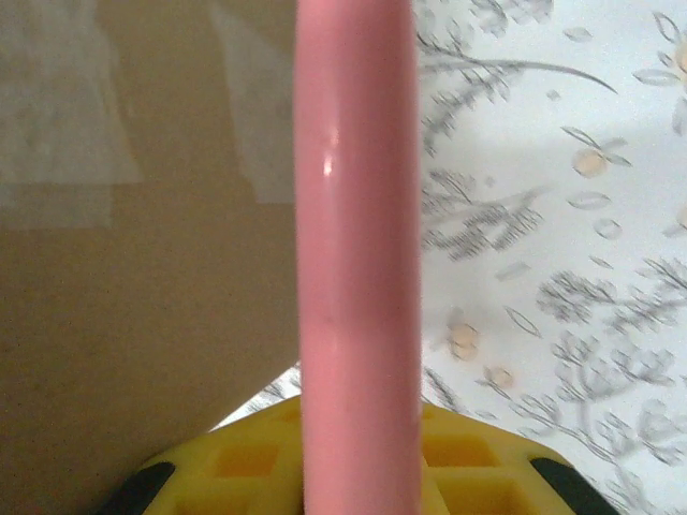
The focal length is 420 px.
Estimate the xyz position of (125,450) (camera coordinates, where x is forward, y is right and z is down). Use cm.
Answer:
(6.4, -3.4, 3.0)

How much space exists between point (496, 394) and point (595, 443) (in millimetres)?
36

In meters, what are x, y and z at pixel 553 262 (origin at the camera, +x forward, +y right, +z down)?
(0.145, 0.072, 0.002)

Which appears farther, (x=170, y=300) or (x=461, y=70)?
(x=461, y=70)

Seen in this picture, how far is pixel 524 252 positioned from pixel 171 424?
4.90 inches

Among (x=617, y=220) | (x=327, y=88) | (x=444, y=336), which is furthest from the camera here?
(x=444, y=336)

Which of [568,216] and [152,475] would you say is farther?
[568,216]

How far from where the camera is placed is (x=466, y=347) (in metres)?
0.158

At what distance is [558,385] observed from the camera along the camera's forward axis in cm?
14.9

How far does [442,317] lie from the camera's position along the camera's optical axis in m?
0.160

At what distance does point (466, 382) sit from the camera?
0.524ft

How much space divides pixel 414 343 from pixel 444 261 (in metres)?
0.113

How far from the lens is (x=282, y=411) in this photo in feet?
0.268

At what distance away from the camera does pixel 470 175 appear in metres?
0.152

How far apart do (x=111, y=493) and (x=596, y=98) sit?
0.164 m

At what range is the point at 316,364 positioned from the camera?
0.048m

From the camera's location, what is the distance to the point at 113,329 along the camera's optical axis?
0.210 feet
